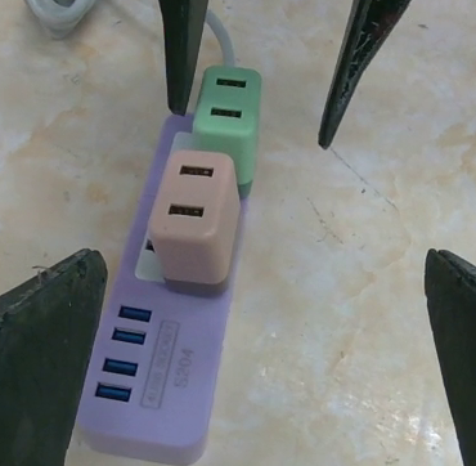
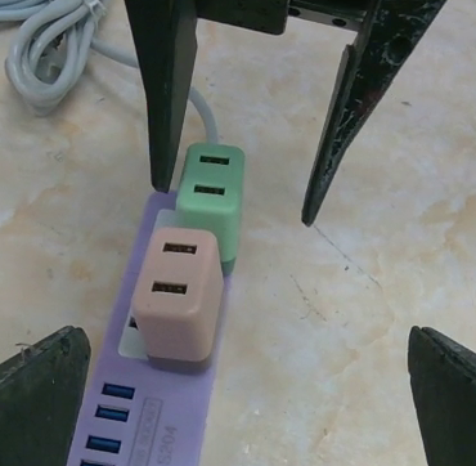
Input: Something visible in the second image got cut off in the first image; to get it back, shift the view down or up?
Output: up
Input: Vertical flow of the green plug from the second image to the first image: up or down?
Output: up
